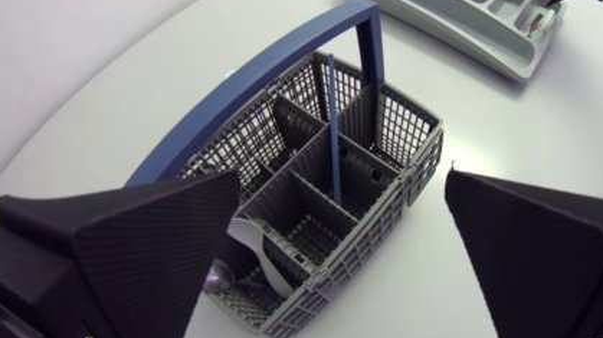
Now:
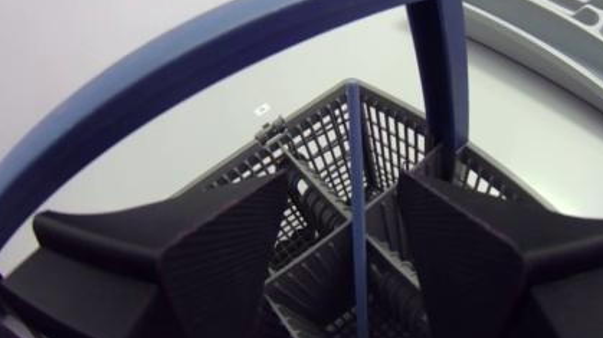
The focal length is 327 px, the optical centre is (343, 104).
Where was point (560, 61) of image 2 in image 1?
[451, 31]
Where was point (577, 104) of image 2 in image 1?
[466, 60]
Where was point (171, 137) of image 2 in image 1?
[157, 104]
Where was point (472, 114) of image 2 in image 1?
[386, 66]
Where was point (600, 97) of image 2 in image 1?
[482, 55]
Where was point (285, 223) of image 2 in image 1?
[272, 147]
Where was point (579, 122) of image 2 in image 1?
[467, 73]
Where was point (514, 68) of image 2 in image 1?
[419, 35]
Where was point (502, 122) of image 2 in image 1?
[410, 74]
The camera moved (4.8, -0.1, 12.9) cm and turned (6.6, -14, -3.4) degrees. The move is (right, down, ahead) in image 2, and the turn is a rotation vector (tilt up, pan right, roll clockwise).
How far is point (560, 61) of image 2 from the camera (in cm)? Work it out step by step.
In image 1: (451, 31)
Lens distortion: too large to triangulate
Depth by eye ≈ 27.6 cm
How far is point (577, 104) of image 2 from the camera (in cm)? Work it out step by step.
In image 1: (466, 60)
Lens distortion: too large to triangulate
Depth by eye ≈ 28.6 cm
